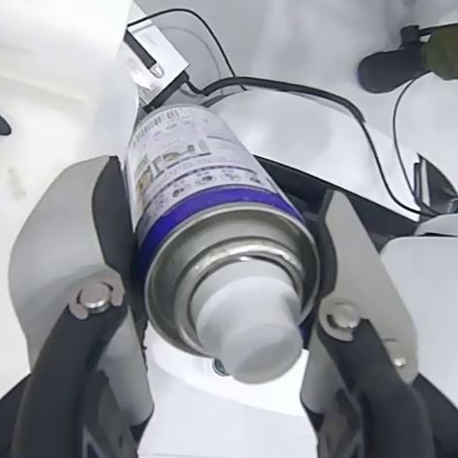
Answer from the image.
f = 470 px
### Would the white cap make it through a 0.5 inches-wide passage? Return a boolean.
false

### Need depth of the spray can from the camera. Give it in inches.
4.2 inches

### Estimate the distance between the camera and the white cap. Give it in inches.
3.9 inches

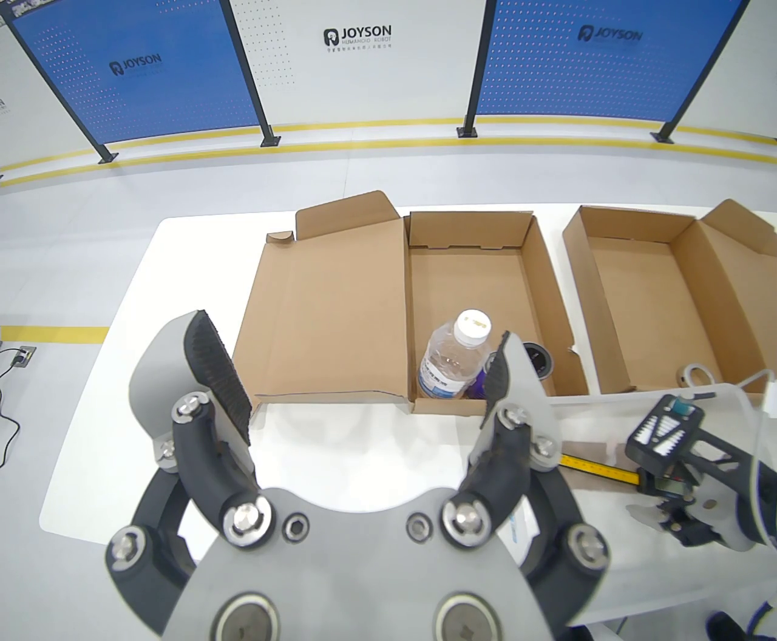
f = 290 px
### Need depth of the white cap from the camera. Give it in inches.
10.3 inches

### Estimate the distance between the camera and the bottle near (457,350). Give it in inches.
11.2 inches

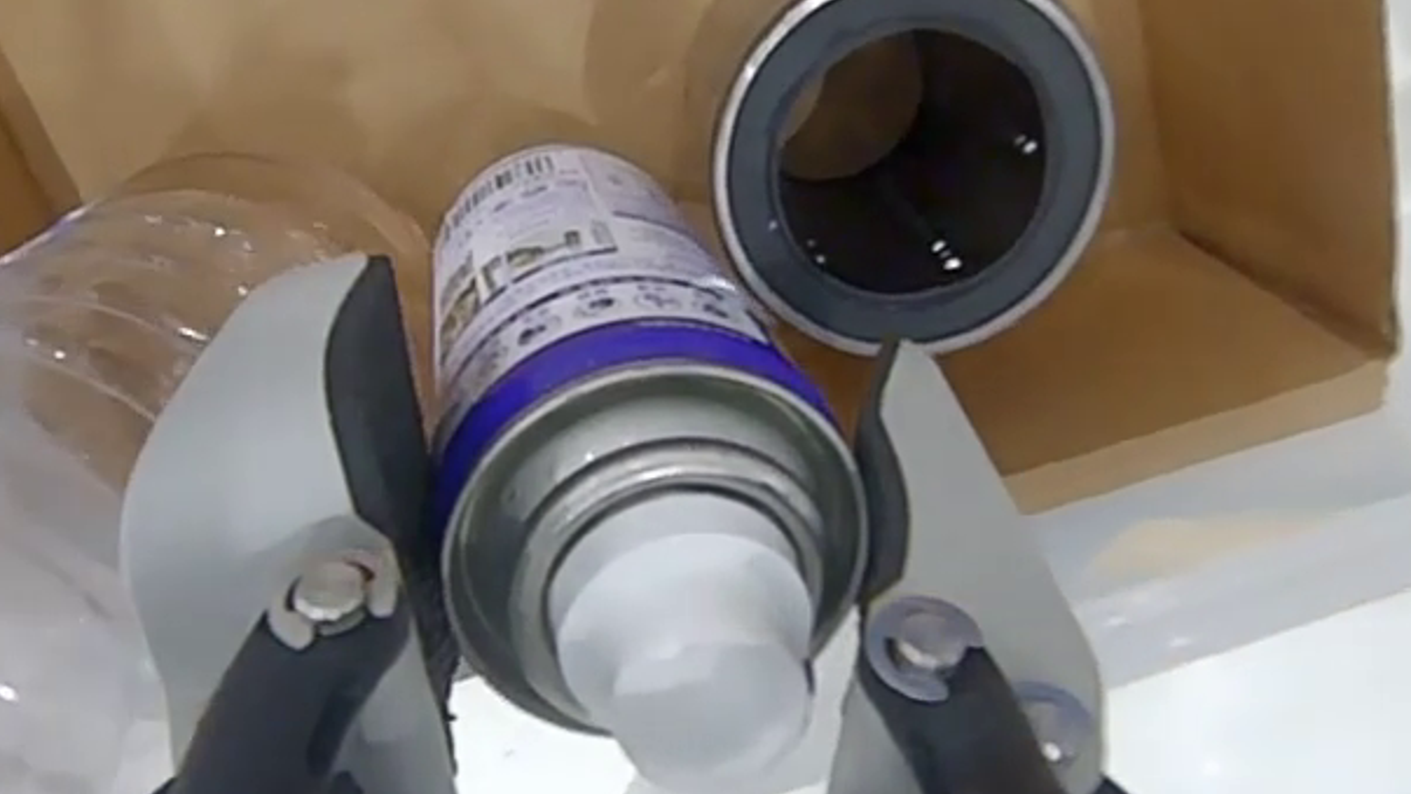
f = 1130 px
### Need depth of the spray can from the camera. Give it in inches.
4.2 inches

### Estimate the distance between the camera and the white cap near (686,610). Give it in inches.
3.9 inches

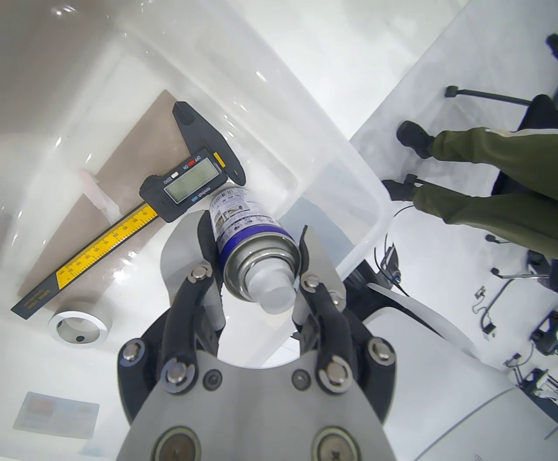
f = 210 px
### Need depth of the spray can from the camera. Give it in inches.
4.2 inches

### Estimate the distance between the camera and the white cap. Give it in inches.
3.9 inches

